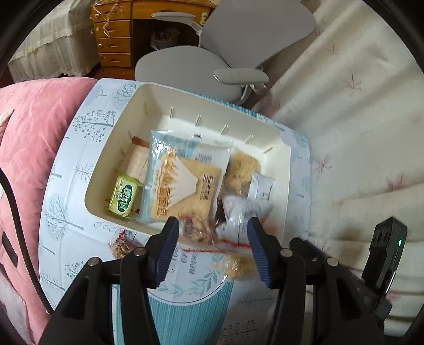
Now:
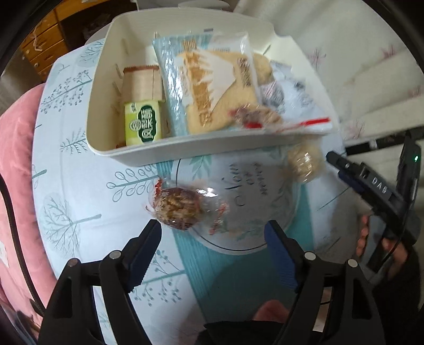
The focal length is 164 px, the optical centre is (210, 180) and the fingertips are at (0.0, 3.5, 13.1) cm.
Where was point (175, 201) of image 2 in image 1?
[125, 249]
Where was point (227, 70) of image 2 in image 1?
[191, 183]
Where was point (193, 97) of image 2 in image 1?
[157, 195]
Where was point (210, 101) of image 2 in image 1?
[168, 202]
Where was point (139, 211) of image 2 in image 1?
[104, 242]
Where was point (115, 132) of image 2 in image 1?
[108, 188]
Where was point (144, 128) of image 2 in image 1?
[122, 200]
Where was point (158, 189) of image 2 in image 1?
[120, 236]
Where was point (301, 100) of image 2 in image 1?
[243, 226]
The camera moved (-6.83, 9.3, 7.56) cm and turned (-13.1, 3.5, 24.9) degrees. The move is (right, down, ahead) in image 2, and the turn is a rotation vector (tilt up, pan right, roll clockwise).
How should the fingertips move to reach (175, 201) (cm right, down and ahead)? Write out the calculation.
Match in image 1: (125, 249)
Lens distortion: too large to triangulate
Estimated depth ≈ 16.8 cm
Right of the camera = (x − centre x) × depth / focal length = (175 − 210) × 16.8 / 164 = -3.6 cm
Down from the camera = (y − centre y) × depth / focal length = (201 − 180) × 16.8 / 164 = 2.2 cm
From the fingertips = (right, down, depth) − fingertips = (-3.6, 2.2, 16.8) − (0.0, 3.5, 13.1) = (-3.6, -1.3, 3.7) cm
Between the fingers? no
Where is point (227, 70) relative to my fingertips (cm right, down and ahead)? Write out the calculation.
Match in image 1: (191, 183)
Lens distortion: too large to triangulate
Estimated depth ≈ 15.8 cm
Right of the camera ≈ 1.9 cm
Down from the camera ≈ -12.7 cm
From the fingertips = (right, down, depth) − fingertips = (1.9, -12.7, 15.8) − (0.0, 3.5, 13.1) = (1.9, -16.2, 2.7) cm
Between the fingers? no
